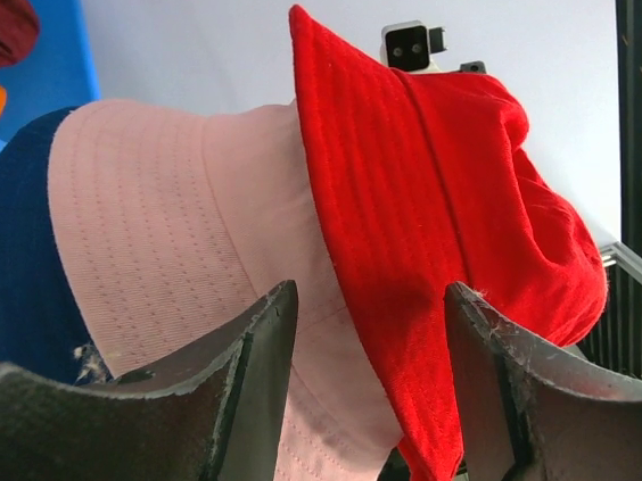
**Question:** how much distance between gripper fingers and the pale pink bucket hat at (171, 234)
(Unit: inches) A rough figure will do. Tell me briefly.
**Answer:** About 3 inches straight-line.

**Question:** what's the forward distance to the soft red fabric bucket hat at (454, 222) from the fingertips along the gripper's axis
(Unit: inches) A rough figure will do. Tell me briefly.
**Answer:** That'd be 1 inch.

**Question:** Gripper needs to go left or right to reach the soft red fabric bucket hat at (454, 222)? Tell me briefly.
**Answer:** Pretty sure it's right.

